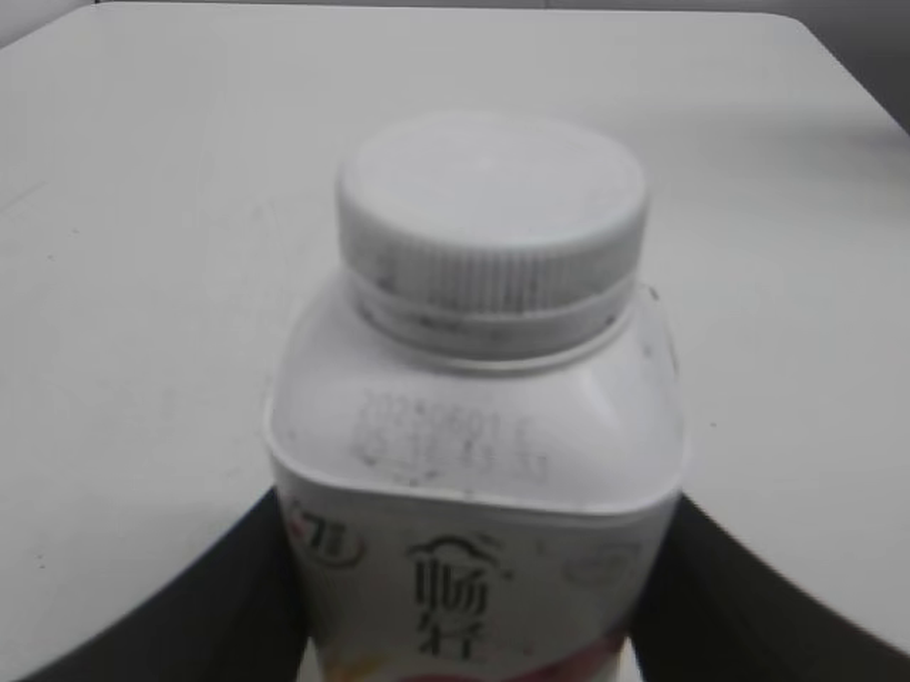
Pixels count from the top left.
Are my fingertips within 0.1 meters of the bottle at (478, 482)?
Yes.
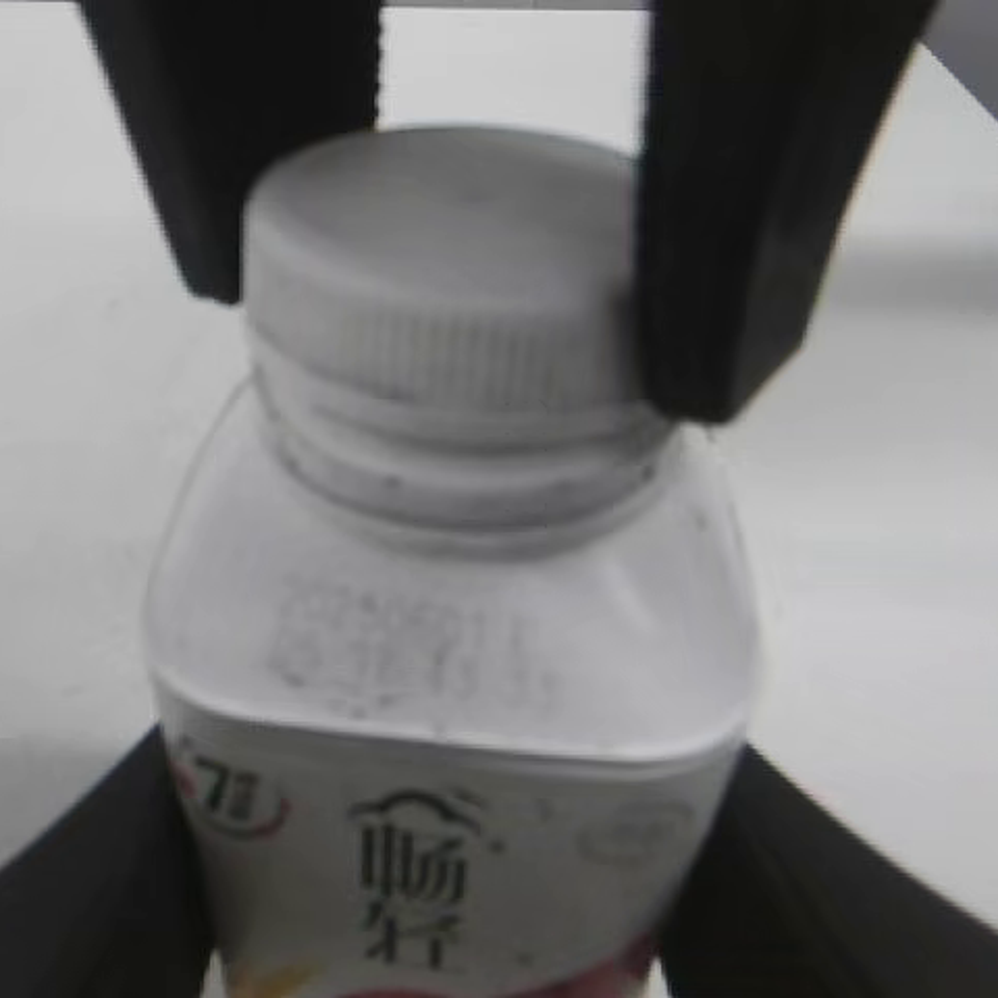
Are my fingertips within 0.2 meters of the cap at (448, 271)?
Yes.
